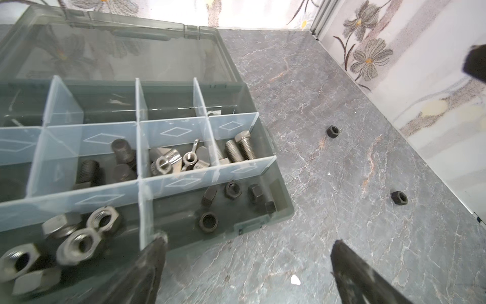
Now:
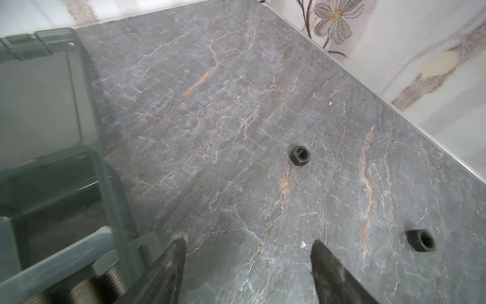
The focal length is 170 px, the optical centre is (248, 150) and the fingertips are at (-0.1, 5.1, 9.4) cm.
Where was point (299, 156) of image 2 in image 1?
[333, 130]
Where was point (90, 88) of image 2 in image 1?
[229, 61]
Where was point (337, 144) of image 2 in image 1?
[356, 135]
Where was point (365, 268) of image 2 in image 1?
[363, 198]
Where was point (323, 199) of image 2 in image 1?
[343, 158]
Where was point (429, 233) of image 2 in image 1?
[405, 195]
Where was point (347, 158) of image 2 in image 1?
[361, 144]
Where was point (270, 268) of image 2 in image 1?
[310, 176]
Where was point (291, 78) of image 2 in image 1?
[332, 91]
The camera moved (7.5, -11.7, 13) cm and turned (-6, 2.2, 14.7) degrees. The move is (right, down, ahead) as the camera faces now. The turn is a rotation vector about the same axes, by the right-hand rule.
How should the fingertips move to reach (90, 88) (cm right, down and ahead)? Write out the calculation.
In image 1: (229, 61)
Lens distortion: small
Without the rotation = (229, 61) rotated by (6, -2.2, -14.7) degrees = (195, 46)
Disparity in x = 195 - 90 = 105 px
Pixels from centre = 195 - 248 = -53 px
Depth = (focal length × move right - pixels from centre × move ahead) / disparity = (170 × 7.5 - (-53) × 13) / 105 = (1275 - (-689)) / 105 = 1964 / 105 = 18.7 cm
Right of the camera ≈ -17.5 cm
Down from the camera ≈ -6.4 cm
Offset = (right, down, depth) - fingertips = (-17.5, -6.4, 18.7) - (-0.1, 5.1, 9.4) = (-17.4, -11.5, 9.3) cm
Between the fingers? no
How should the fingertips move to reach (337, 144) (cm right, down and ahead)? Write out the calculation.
In image 1: (356, 135)
Lens distortion: small
Without the rotation = (356, 135) rotated by (6, -2.2, -14.7) degrees = (340, 91)
Disparity in y = 91 - 144 = -53 px
Pixels from centre = 91 - 150 = -59 px
Depth = (focal length × move down - pixels from centre × move ahead) / disparity = (170 × (-11.7) - (-59) × 13) / (-53) = (-1989 - (-767)) / (-53) = -1222 / (-53) = 23.1 cm
Right of the camera = (x - centre x) × depth / focal length = (337 - 248) × 23.1 / 170 = 12.1 cm
Down from the camera = (y - centre y) × depth / focal length = (144 - 150) × 23.1 / 170 = -0.8 cm
Offset = (right, down, depth) - fingertips = (12.1, -0.8, 23.1) - (-0.1, 5.1, 9.4) = (12.2, -5.9, 13.7) cm
Between the fingers? no
